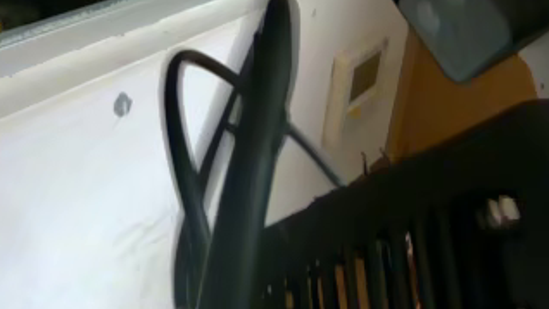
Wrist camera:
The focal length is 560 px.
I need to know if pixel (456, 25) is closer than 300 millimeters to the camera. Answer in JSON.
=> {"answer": true}
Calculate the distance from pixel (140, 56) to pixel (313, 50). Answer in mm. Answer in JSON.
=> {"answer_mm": 267}
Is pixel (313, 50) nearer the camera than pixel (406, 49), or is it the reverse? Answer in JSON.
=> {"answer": "pixel (313, 50)"}
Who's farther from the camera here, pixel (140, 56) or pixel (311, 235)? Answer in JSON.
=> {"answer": "pixel (140, 56)"}
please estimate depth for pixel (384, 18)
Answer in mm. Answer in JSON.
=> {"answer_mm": 772}
